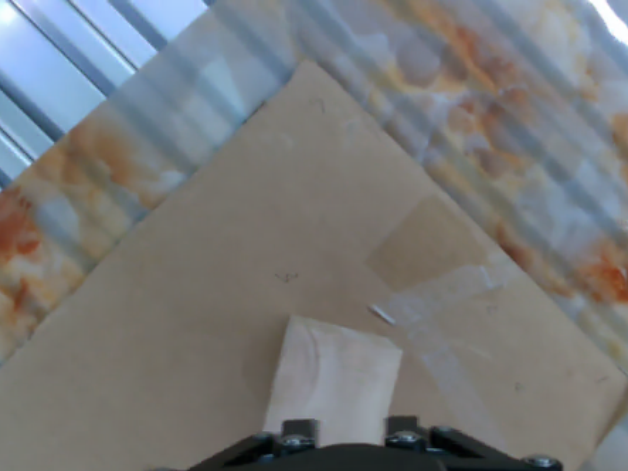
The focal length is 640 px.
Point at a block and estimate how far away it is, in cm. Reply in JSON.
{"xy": [336, 372], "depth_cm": 32.2}
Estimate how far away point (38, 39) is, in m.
0.373
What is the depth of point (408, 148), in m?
0.393
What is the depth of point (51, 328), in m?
0.370
